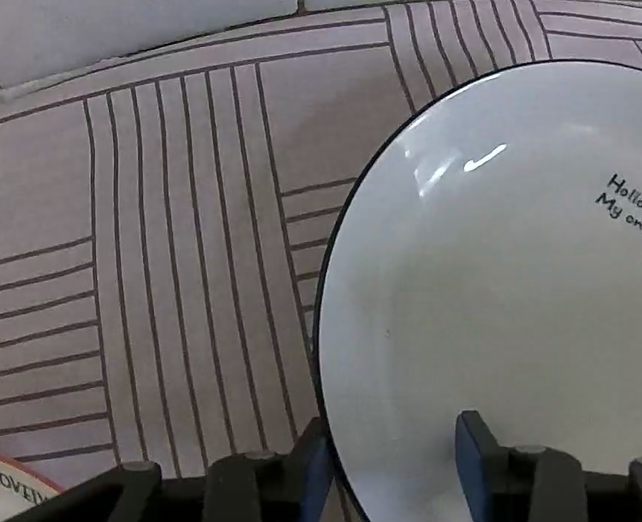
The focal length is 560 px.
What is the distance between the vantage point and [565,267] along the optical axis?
0.179m

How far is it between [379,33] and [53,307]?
0.593 feet

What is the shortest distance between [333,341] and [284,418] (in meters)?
0.044

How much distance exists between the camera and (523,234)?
0.593 feet

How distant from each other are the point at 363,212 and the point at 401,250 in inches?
0.71

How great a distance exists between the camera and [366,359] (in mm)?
160

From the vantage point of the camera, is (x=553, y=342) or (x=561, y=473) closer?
(x=561, y=473)

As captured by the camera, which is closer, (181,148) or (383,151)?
(383,151)

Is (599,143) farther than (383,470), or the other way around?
(599,143)

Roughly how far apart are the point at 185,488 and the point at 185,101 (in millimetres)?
176

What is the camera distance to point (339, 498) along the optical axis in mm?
173

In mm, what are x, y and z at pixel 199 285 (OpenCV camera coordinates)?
(-44, 9, 201)

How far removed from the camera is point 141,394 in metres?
0.188

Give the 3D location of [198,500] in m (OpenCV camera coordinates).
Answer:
(-0.023, 0.043, 0.094)

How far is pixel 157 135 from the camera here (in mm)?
224

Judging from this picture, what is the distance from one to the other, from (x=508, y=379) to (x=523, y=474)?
73mm

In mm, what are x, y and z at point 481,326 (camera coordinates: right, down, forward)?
(51, 21, 173)

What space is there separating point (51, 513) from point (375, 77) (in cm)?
20.6

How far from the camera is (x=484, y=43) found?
0.238 m

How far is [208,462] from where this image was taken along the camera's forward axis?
7.03 inches

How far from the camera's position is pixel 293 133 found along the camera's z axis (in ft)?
0.725

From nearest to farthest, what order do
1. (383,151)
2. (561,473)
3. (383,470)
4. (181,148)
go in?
(561,473) → (383,470) → (383,151) → (181,148)

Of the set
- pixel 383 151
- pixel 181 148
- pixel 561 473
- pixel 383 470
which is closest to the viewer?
pixel 561 473
